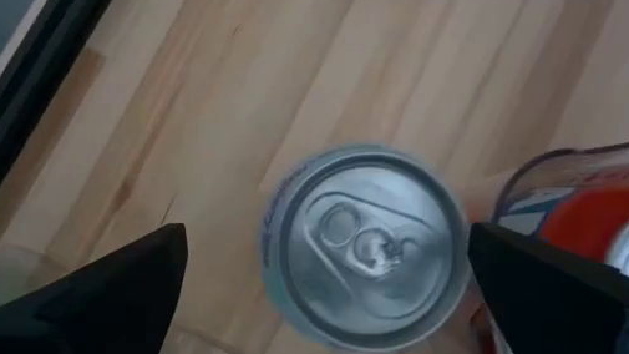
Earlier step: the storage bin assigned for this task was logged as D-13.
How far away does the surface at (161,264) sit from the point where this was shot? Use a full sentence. The range from the camera to the surface at (161,264) is 8.7 cm.
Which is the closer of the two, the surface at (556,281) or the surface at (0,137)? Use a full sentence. Of the surface at (556,281) and the surface at (0,137), the one in front from the camera's view is the surface at (556,281).
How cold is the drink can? Can't tell from the photo.
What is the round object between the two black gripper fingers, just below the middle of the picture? A metal drink can
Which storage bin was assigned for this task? The assigned storage bin was D-13.
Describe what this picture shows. A top-down view shows an unopened silver can on a striped wooden surface between two black gripper fingers, with a partly visible clear-rimmed object and something red at the right.
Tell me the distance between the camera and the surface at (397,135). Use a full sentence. The surface at (397,135) lies at roughly 24.2 cm from the camera.
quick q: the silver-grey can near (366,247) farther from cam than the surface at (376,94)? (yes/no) No
